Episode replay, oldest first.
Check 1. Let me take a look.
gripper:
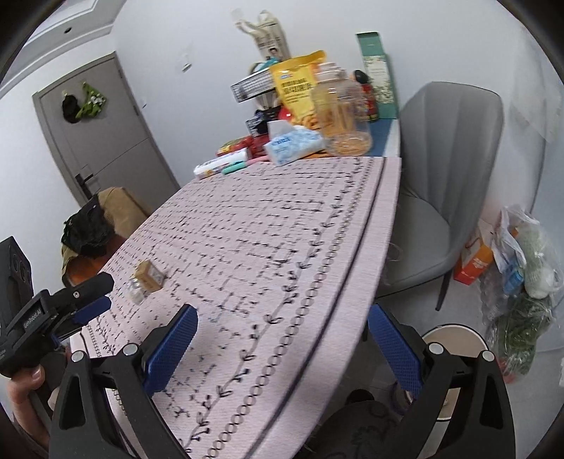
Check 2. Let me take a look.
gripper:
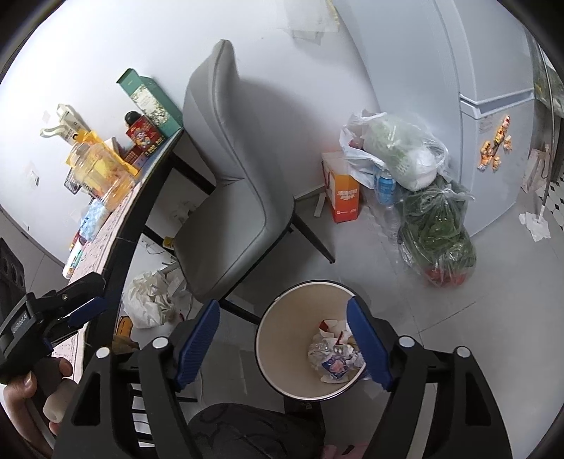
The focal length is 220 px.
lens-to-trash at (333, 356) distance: 50.8 cm
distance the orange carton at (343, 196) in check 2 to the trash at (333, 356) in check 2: 62.0 cm
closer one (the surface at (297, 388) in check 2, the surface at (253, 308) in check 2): the surface at (297, 388) in check 2
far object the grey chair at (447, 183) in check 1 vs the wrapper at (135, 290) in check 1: the grey chair
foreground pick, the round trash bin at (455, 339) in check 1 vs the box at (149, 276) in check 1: the box
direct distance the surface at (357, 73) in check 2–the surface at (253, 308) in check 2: 113.3 cm
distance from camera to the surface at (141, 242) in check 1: 49.5 cm
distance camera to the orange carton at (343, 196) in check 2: 86.3 cm
